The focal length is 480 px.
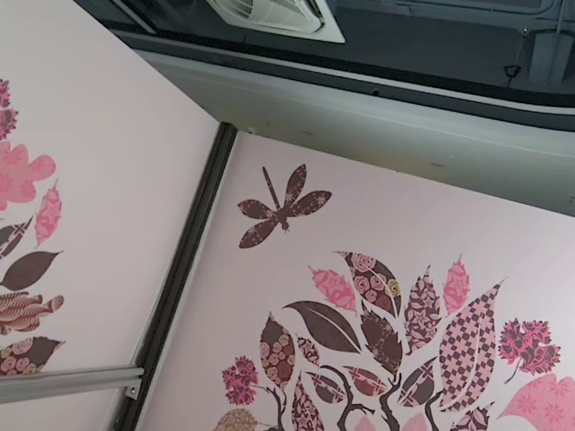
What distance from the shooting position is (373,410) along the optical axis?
0.807 meters

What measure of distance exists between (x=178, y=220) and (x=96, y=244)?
0.673 ft

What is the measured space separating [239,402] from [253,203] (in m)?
0.374

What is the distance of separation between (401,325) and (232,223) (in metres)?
0.393

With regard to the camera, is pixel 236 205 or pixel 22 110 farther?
pixel 236 205

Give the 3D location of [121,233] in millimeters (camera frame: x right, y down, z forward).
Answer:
(-301, 33, 857)

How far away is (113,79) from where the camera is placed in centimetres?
75.6

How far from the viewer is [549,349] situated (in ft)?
2.416

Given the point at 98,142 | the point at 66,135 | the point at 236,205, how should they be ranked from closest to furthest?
the point at 66,135 < the point at 98,142 < the point at 236,205

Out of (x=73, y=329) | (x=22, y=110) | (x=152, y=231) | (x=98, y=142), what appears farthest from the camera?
(x=152, y=231)

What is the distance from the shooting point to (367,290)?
2.812 feet

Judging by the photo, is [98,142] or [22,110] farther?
[98,142]

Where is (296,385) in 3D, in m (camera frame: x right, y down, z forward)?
(0.017, 0.297, 0.864)

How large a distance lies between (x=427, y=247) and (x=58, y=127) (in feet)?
2.033

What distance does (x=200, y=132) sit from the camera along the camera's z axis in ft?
3.218

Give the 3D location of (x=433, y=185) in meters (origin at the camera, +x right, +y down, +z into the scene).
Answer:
(0.260, -0.048, 0.858)

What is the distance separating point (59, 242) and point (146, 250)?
0.659ft

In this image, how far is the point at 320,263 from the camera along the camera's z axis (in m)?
0.902

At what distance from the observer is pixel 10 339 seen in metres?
0.715

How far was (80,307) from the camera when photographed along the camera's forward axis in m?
0.820

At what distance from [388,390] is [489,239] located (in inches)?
11.61

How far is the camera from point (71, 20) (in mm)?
665

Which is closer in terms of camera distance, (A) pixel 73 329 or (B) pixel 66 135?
(B) pixel 66 135
